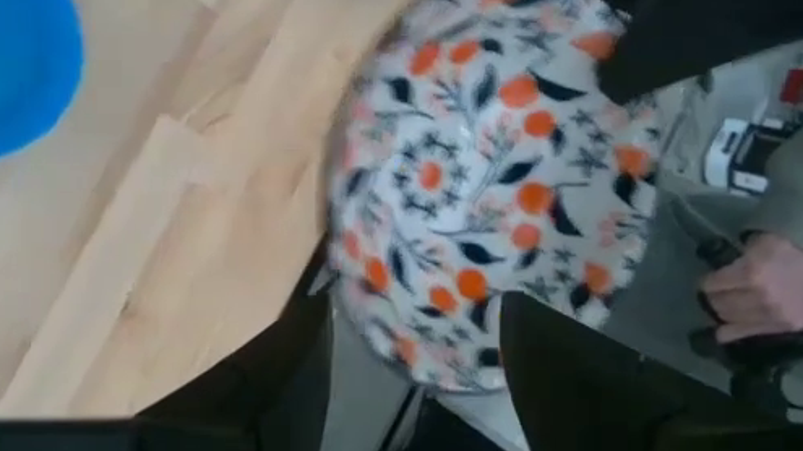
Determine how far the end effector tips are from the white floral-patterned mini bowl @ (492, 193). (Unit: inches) The fingertips are 3.8 inches from the white floral-patterned mini bowl @ (492, 193).
